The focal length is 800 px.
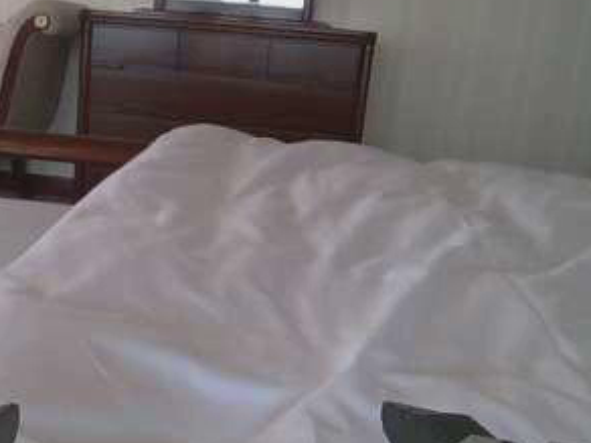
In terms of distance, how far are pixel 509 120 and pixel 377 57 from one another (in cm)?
64.2

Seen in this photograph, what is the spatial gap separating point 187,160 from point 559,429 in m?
0.862

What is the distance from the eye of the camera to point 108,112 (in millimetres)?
3172

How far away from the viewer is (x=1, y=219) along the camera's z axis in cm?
150.2

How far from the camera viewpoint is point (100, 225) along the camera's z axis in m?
0.789

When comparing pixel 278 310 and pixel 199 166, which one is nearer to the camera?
pixel 278 310

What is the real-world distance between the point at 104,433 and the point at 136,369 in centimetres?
8.0

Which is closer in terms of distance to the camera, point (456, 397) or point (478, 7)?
point (456, 397)

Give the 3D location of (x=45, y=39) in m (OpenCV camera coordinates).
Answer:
(-0.955, -0.700, 2.962)

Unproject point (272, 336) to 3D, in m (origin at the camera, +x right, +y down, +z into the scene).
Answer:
(-0.020, 0.091, 0.631)

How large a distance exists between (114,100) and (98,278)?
2651mm

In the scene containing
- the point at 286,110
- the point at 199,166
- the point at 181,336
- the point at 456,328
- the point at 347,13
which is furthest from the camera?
the point at 347,13

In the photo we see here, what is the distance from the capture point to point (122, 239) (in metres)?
0.739

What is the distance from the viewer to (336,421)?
484 mm

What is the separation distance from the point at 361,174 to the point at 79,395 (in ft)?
3.027

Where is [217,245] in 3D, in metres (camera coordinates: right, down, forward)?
(-0.081, 0.025, 0.814)

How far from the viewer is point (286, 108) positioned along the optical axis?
3195mm

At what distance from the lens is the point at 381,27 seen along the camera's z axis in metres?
3.617

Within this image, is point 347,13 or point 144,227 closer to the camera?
point 144,227

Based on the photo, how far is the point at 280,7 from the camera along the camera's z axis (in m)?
3.544

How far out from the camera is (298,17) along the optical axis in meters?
3.539

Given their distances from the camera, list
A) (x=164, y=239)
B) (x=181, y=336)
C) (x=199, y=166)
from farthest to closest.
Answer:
(x=199, y=166) > (x=164, y=239) > (x=181, y=336)

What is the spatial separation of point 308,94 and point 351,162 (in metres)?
1.800
